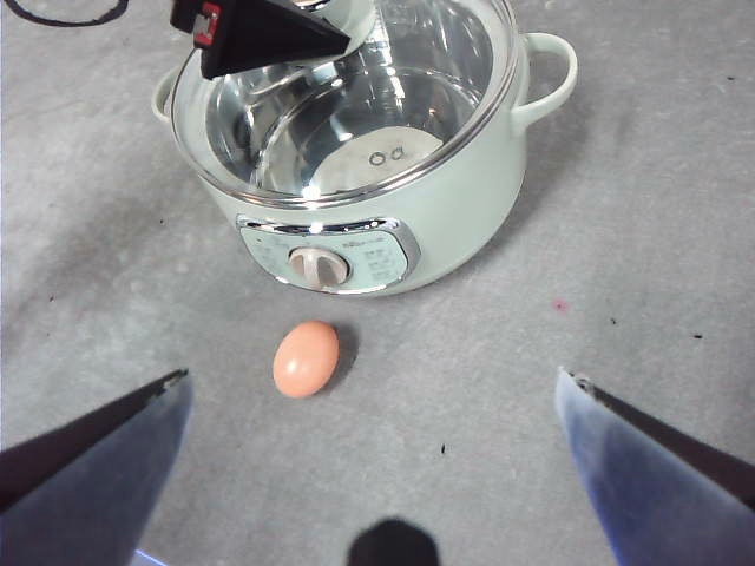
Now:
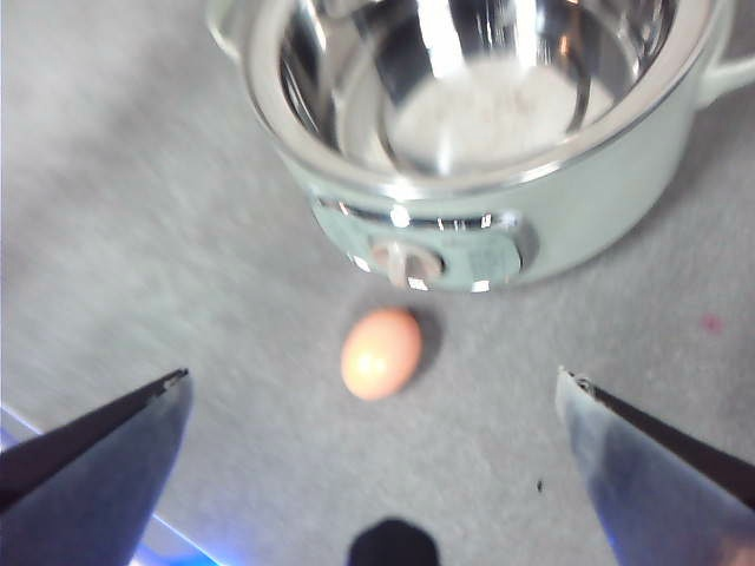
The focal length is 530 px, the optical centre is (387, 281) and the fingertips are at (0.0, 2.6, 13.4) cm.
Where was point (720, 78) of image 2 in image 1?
[523, 112]
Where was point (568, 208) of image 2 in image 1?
[433, 211]
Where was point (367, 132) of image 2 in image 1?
[286, 184]
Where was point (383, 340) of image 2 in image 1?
[307, 344]
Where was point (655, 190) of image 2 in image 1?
[506, 207]
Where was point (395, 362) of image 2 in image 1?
[318, 362]
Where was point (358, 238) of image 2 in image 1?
[278, 251]
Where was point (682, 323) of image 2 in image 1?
[538, 308]
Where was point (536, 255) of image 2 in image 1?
[418, 254]
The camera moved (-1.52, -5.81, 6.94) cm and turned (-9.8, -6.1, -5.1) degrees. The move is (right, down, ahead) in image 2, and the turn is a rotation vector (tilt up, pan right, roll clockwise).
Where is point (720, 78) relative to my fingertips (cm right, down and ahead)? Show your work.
Match in image 1: (523, 112)
Lens distortion: small
With the camera's turn undone = (523, 112) rotated by (9.8, 6.1, 5.1) degrees = (618, 14)
Parallax in x = 618 − 720 = -102 px
Pixels from centre = 618 − 387 = 231 px
Depth = (focal length × move right − pixels from centre × move ahead) / parallax = (530 × (-1.52) − 231 × 6.94) / (-102) = (-805.6 − 1603.14) / (-102) = -2408.74 / (-102) = 23.6 cm
Right of the camera = (x − centre x) × depth / focal length = (720 − 387) × 23.6 / 530 = 14.8 cm
Down from the camera = (y − centre y) × depth / focal length = (78 − 281) × 23.6 / 530 = -9.0 cm
Offset = (right, down, depth) − fingertips = (14.8, -9.0, 23.6) − (0.0, 2.6, 13.4) = (14.8, -11.6, 10.2) cm
Would closing now pinch that exact spot? no
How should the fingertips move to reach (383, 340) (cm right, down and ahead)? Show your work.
Match in image 1: (307, 344)
Lens distortion: small
With the camera's turn undone = (307, 344) rotated by (9.8, 6.1, 5.1) degrees = (363, 248)
Parallax in y = 248 − 340 = -92 px
Pixels from centre = 248 − 281 = -33 px
Depth = (focal length × move down − pixels from centre × move ahead) / parallax = (530 × (-5.81) − (-33) × 6.94) / (-92) = (-3079.3 − (-229.02)) / (-92) = -2850.28 / (-92) = 31.0 cm
Right of the camera = (x − centre x) × depth / focal length = (383 − 387) × 31.0 / 530 = -0.2 cm
Down from the camera = (y − centre y) × depth / focal length = (340 − 281) × 31.0 / 530 = 3.5 cm
Offset = (right, down, depth) − fingertips = (-0.2, 3.5, 31.0) − (0.0, 2.6, 13.4) = (-0.2, 0.9, 17.6) cm
Would closing now pinch that exact spot? no
